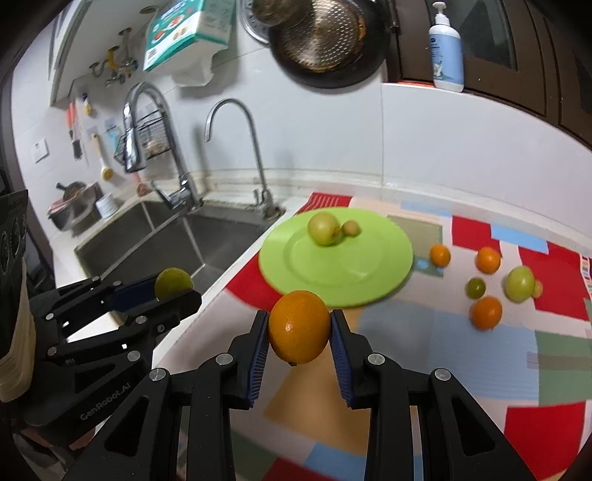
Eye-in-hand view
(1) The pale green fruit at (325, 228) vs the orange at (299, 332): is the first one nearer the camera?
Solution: No
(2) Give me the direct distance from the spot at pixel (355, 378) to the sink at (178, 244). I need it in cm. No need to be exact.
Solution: Approx. 65 cm
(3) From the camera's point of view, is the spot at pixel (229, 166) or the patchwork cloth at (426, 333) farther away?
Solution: The spot at pixel (229, 166)
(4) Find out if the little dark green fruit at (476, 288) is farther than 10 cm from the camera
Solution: Yes
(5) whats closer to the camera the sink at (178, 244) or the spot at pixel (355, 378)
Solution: The spot at pixel (355, 378)
